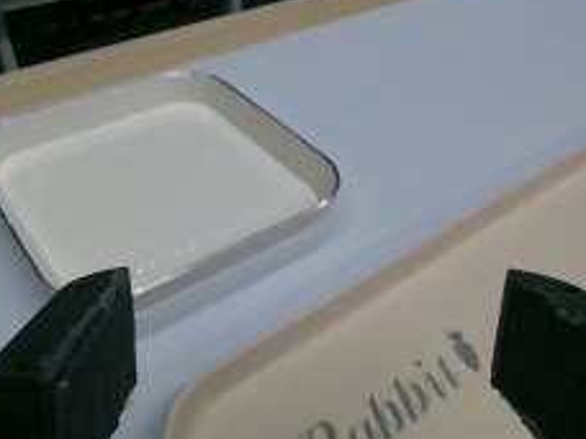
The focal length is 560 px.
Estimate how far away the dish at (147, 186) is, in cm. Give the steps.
True span ~ 15.6 cm
Edges: (18, 242), (271, 115)
Span in the image = sqrt((271 - 18)**2 + (242 - 115)**2) = 283 px
Depth = focal length * true span / span in the image = 560 * 15.6 / 283 = 30.9 cm
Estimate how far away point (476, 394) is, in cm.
22.1
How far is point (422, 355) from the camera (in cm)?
23.3
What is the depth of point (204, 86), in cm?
35.6
